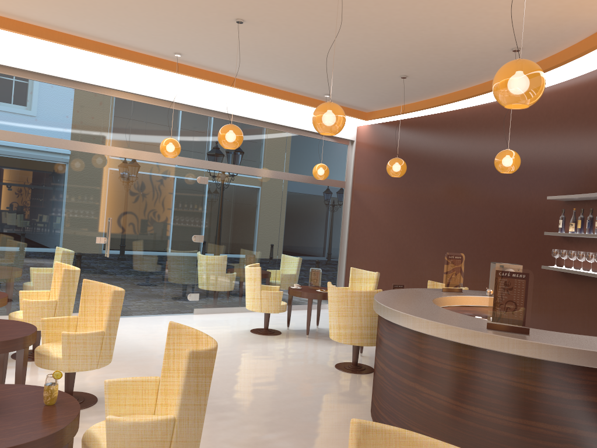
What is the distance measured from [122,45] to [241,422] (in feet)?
18.1

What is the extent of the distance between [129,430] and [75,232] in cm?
579

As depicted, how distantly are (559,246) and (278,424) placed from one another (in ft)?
14.2

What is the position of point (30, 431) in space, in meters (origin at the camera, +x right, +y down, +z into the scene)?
(-1.18, 0.92, 2.29)

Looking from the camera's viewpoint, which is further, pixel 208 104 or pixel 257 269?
pixel 208 104

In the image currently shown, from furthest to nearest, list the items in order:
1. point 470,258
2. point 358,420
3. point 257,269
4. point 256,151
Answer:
point 256,151
point 470,258
point 257,269
point 358,420

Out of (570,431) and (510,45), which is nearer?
(570,431)

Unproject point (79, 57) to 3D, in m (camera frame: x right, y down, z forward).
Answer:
(-3.17, -2.41, 7.50)

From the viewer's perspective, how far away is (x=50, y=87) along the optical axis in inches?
290

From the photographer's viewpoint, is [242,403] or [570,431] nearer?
[570,431]

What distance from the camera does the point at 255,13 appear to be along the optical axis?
5.79 meters

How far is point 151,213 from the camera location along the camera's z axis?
8.32 meters

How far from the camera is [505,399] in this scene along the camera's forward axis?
126 inches

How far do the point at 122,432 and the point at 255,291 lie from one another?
509cm

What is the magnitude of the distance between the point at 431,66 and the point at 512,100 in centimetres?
438

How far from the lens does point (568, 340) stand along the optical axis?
127 inches

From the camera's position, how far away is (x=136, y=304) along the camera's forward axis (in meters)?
8.25

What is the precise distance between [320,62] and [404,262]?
399cm

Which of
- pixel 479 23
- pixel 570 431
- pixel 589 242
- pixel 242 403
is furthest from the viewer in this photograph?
pixel 589 242

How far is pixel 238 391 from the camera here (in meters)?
5.10

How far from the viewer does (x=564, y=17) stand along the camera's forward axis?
5.28 m

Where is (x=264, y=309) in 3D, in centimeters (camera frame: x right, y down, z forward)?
(-50, 125, 757)

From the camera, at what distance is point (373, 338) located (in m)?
5.95
